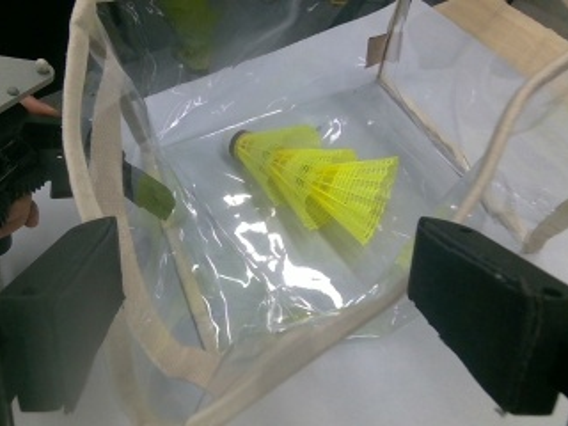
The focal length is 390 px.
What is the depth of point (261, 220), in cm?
31.1
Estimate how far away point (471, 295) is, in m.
0.08
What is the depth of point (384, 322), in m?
0.26
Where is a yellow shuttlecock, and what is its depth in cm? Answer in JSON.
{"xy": [252, 146], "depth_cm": 31.2}
